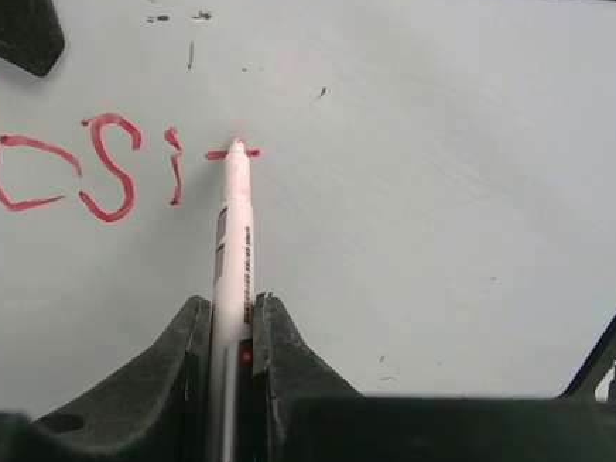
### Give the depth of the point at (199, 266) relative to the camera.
Approx. 22.5 cm

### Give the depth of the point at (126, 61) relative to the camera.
Approx. 17.3 cm

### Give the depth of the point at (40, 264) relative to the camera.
Approx. 21.1 cm

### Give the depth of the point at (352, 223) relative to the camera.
Approx. 22.6 cm

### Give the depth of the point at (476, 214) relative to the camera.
Approx. 23.3 cm

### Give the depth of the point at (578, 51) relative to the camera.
Approx. 19.7 cm

